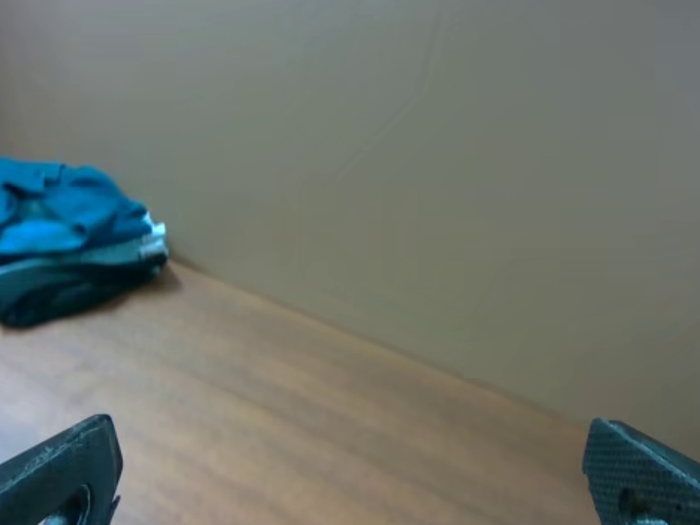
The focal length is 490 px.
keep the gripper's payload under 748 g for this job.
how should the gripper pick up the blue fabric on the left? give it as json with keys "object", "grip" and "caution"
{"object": "blue fabric", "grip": "pinch a raised fold from above and lift slowly", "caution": "it's soft and sits on top of a darker piece, so try not to drag that along"}
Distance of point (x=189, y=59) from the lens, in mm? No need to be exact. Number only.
695
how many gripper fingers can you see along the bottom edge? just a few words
two fingers
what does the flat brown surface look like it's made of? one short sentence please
it looks like it's made of wood or a wood-look laminate.
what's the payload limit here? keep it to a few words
748 g
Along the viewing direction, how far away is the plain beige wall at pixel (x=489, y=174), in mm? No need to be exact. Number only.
572
